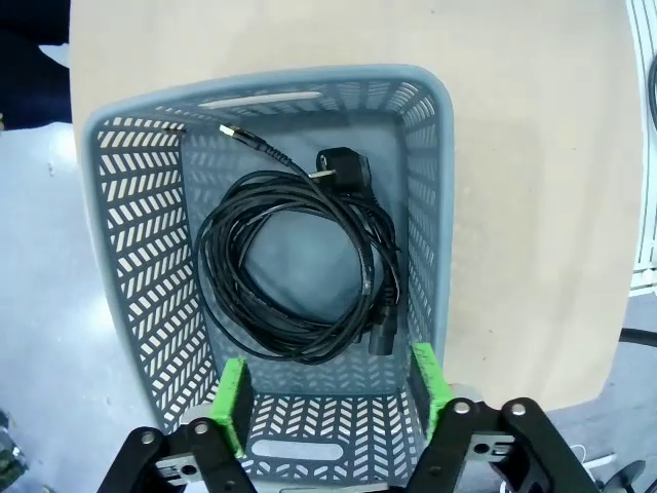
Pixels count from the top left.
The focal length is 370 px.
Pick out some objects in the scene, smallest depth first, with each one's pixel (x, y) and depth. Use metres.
- gray plastic basket: [155, 164]; 0.275 m
- black coiled cable: [224, 239]; 0.315 m

